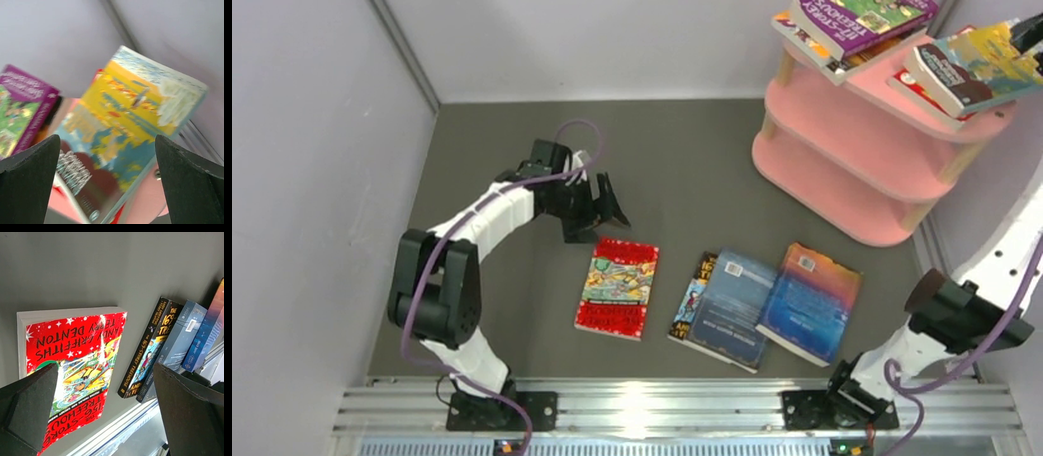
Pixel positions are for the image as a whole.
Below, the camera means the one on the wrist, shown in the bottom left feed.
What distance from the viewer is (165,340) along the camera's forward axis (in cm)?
35.2

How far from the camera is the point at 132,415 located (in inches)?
18.11

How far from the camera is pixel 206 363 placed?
0.692 meters

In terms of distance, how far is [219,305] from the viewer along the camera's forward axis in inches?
15.33

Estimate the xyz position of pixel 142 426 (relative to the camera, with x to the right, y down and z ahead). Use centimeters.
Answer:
(9.4, 25.1, 55.4)

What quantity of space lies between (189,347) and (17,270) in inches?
14.79

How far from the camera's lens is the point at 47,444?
9.73 inches

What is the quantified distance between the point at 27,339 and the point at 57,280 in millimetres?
65

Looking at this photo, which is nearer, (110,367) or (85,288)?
(85,288)

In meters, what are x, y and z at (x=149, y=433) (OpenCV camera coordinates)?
(0.130, 0.312, 0.636)

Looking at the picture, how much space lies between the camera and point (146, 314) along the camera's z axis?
0.298m

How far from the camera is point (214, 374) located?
0.878 meters

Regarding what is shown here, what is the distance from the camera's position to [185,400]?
9.0cm

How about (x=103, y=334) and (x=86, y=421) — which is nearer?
(x=103, y=334)

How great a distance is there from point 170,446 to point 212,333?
36.4cm

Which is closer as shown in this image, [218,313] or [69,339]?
[69,339]

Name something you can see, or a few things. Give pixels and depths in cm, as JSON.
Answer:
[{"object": "red book", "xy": [73, 358], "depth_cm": 20.5}]

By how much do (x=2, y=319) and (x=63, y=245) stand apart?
85 millimetres
